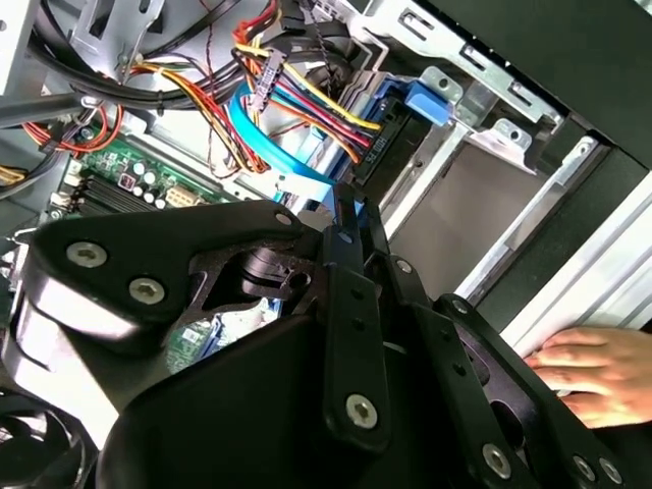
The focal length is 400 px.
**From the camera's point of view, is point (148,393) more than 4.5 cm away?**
Yes

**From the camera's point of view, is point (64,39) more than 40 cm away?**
No

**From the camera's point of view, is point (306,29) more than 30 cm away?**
No

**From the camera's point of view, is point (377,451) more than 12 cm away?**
No

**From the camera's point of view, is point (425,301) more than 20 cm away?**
No

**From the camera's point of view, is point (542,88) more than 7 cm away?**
Yes

